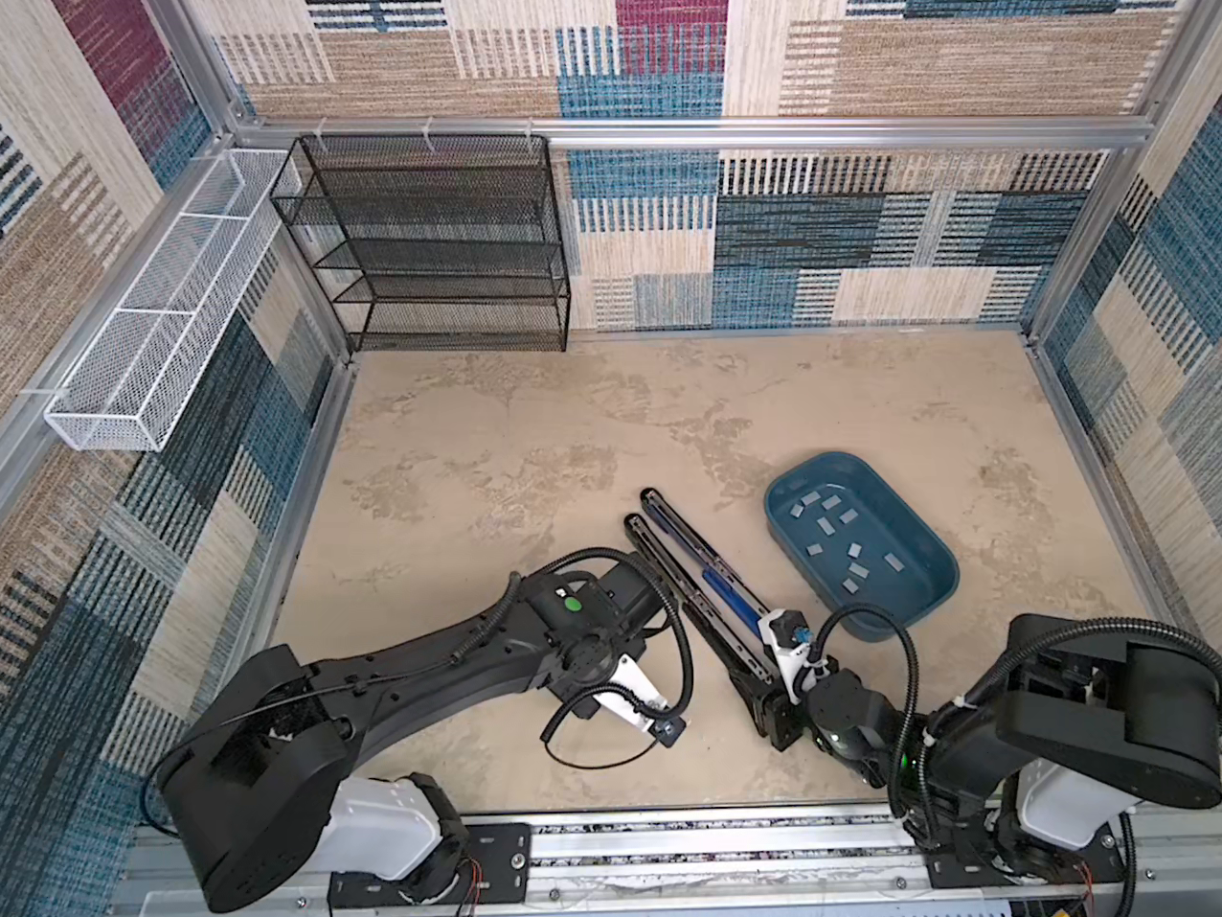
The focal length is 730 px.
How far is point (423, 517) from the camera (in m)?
1.02
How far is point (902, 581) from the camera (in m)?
0.94
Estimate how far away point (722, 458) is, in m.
1.08
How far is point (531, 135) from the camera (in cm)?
93.8
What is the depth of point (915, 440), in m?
1.11
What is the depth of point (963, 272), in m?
1.19
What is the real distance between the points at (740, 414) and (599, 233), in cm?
35.4
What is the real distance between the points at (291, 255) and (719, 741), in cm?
90.1
